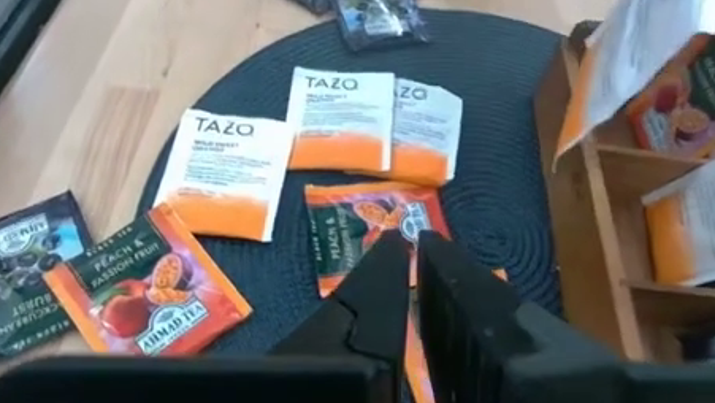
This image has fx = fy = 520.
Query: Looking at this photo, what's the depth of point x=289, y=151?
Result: around 29.9 centimetres
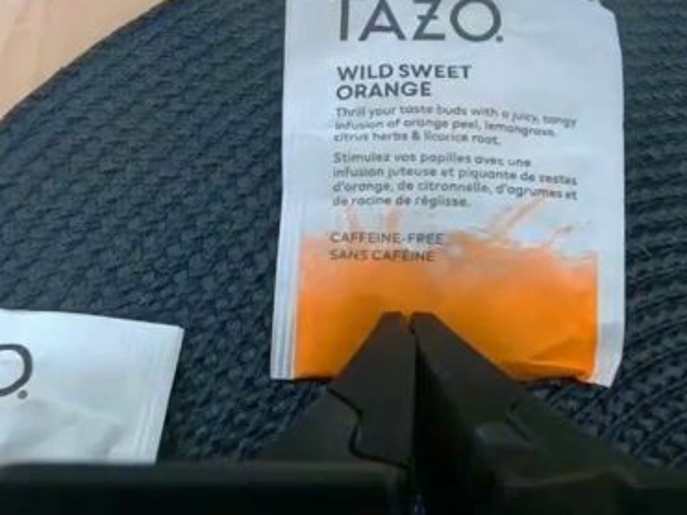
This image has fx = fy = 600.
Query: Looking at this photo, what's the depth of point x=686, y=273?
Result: around 12.0 centimetres
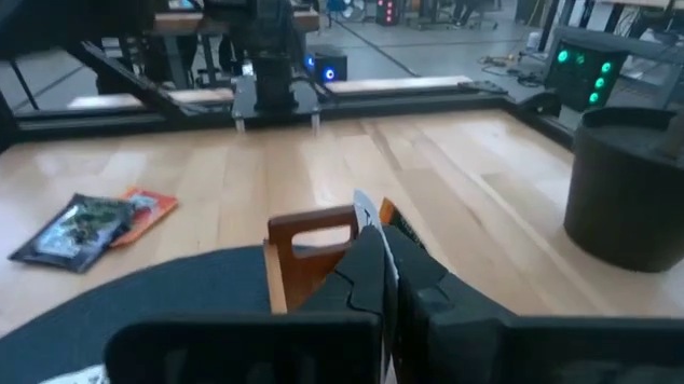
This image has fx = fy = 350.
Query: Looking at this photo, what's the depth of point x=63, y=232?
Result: around 29.3 centimetres
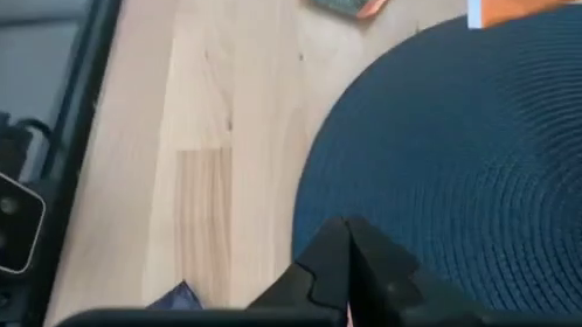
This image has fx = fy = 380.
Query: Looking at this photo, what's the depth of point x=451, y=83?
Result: around 24.9 centimetres
